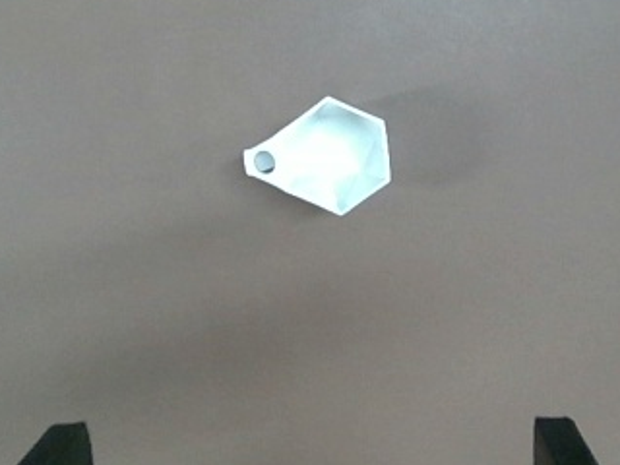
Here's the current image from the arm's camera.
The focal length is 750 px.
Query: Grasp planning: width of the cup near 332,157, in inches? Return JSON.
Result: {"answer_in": 3.7}
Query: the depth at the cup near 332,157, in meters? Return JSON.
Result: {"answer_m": 0.581}
